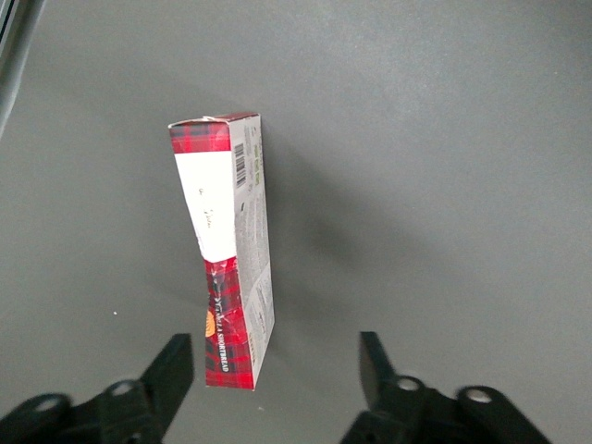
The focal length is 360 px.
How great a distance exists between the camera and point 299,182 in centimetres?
33.9

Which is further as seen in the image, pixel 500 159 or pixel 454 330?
pixel 454 330

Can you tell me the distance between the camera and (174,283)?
0.392 m

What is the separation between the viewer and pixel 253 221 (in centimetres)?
30.0

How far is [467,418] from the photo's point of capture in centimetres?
9.5

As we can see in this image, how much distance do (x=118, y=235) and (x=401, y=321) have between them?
12.32 inches

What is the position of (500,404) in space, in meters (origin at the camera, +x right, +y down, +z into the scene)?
(0.055, 0.048, 0.097)

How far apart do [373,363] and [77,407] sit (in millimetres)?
95

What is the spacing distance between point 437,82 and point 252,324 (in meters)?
0.253

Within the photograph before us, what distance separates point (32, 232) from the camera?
0.394 m

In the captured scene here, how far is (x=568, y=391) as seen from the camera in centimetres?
37.5

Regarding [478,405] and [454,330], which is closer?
[478,405]

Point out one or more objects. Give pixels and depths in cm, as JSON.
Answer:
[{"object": "red cookie box", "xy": [228, 251], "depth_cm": 24.8}]

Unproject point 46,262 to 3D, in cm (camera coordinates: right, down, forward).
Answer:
(-28.6, 4.0, 40.4)

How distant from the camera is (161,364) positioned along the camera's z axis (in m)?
0.124

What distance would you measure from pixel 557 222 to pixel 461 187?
9.3cm

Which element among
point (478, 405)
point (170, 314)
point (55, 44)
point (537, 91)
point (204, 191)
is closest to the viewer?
point (478, 405)

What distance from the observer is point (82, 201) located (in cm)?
37.4
